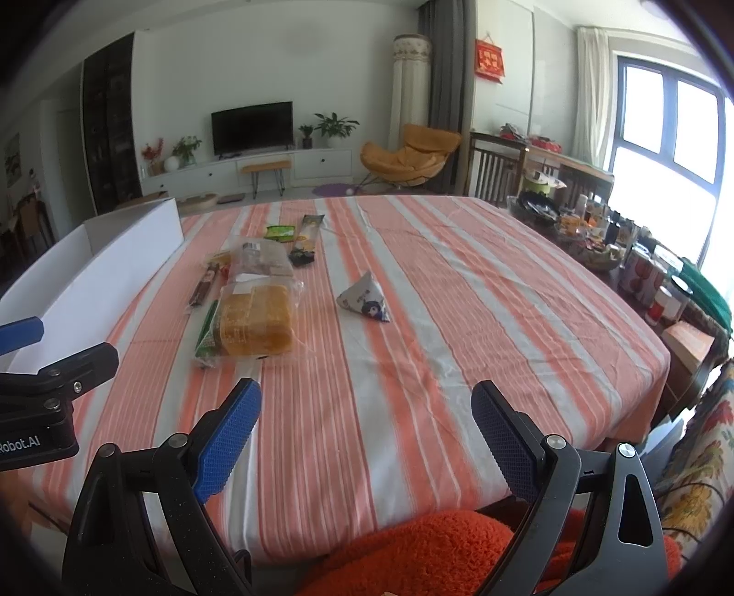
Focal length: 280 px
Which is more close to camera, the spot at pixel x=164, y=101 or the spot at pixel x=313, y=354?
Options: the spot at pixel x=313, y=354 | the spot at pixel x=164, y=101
the spot at pixel x=313, y=354
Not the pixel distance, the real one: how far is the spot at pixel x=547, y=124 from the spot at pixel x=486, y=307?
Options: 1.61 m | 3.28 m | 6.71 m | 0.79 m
3.28 m
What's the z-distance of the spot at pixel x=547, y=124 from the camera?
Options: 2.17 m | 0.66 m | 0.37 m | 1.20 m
2.17 m
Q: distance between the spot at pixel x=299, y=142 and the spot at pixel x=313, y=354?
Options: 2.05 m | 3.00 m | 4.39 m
3.00 m
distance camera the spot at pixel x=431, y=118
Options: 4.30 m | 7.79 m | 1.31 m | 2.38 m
2.38 m
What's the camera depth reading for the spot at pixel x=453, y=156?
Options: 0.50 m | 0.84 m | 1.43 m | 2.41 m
2.41 m
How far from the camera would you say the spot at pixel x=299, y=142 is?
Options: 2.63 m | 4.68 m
2.63 m
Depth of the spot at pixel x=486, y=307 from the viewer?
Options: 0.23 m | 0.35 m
0.35 m
